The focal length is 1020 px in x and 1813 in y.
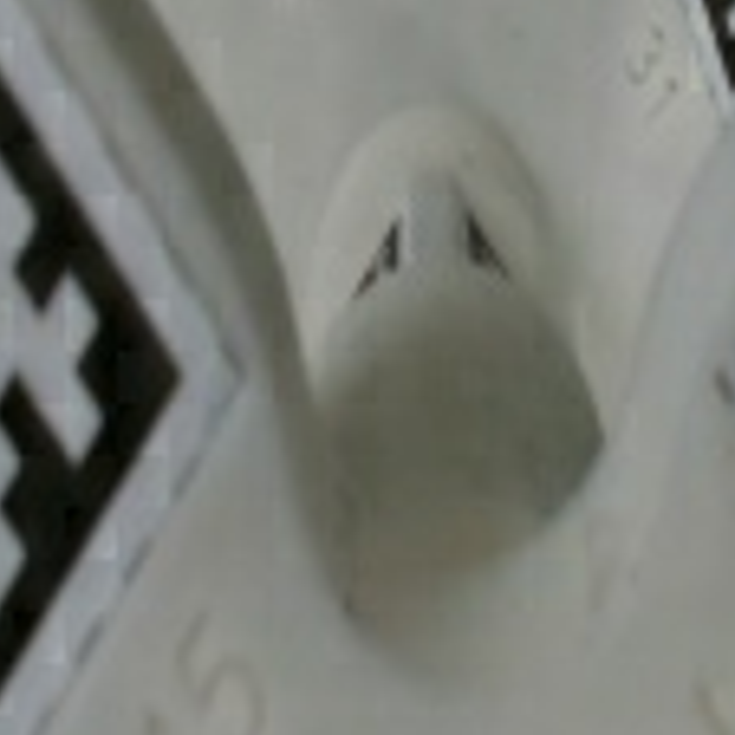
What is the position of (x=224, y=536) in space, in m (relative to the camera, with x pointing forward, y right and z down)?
(0.063, -0.009, 0.006)

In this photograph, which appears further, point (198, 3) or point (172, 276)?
point (198, 3)

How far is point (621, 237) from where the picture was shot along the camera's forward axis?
0.174 meters

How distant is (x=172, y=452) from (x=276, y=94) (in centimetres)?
11.6

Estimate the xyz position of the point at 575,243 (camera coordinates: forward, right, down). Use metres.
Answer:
(0.175, 0.036, -0.012)

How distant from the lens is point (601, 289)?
176 mm

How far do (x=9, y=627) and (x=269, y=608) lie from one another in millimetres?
16

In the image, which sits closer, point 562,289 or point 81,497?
point 81,497

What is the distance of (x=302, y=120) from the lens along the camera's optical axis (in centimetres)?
17.4

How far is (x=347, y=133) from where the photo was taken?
0.175 metres

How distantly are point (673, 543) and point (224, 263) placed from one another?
2.9 centimetres

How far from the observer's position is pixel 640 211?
0.173m

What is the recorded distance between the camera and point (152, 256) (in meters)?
0.060

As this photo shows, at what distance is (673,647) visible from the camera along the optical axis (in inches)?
2.56

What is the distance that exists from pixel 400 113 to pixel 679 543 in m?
0.115

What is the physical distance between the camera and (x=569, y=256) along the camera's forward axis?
176mm

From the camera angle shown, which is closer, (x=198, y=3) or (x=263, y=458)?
(x=263, y=458)

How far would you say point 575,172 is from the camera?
0.570 ft

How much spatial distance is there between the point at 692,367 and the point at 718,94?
117 millimetres

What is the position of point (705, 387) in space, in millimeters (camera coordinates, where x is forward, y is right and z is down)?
(61, 20, 1)
